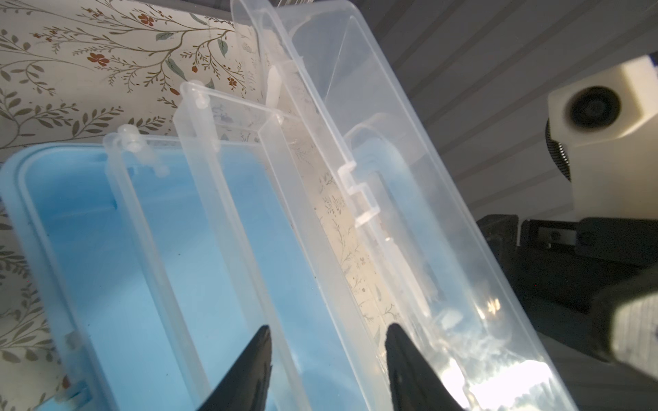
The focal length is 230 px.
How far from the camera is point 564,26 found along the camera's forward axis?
0.975 feet

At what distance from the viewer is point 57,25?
0.224 metres

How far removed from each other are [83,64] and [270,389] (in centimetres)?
31.9

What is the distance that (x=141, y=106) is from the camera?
9.65 inches

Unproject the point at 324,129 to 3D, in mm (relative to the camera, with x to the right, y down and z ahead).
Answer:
(-2, -30, 98)

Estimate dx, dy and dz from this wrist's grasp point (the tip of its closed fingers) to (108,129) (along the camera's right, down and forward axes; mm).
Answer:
(-208, -118, 124)

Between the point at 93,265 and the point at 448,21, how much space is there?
0.511 meters

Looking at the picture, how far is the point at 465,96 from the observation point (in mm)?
381

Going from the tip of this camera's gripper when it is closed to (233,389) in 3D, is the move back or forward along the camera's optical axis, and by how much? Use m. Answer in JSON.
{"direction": "back", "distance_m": 0.031}

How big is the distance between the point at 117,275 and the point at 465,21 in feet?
1.673

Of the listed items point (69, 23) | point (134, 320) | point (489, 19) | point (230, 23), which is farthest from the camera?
point (230, 23)

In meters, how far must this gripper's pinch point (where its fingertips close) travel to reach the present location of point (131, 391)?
0.165

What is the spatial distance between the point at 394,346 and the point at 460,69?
0.427m

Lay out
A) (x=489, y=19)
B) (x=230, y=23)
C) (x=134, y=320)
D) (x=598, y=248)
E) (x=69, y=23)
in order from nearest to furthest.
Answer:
(x=598, y=248) < (x=134, y=320) < (x=69, y=23) < (x=489, y=19) < (x=230, y=23)

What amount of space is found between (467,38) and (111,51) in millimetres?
464

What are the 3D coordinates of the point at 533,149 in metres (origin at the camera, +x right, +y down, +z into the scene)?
(0.315, -0.081, 0.357)

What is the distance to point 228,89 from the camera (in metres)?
0.329

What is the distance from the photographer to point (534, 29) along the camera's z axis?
31.2 cm

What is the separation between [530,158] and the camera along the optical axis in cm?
36.3

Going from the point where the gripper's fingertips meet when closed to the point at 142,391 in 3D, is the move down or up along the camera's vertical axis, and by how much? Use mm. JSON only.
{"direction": "down", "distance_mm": 71}

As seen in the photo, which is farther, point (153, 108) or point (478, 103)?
point (478, 103)

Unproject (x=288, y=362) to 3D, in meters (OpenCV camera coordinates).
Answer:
(-0.014, 0.050, 0.079)

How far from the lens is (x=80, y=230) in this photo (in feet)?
0.567

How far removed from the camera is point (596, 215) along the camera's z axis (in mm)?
127

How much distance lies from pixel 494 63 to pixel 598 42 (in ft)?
0.347

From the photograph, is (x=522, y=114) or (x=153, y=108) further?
(x=522, y=114)

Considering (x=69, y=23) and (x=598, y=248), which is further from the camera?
(x=69, y=23)
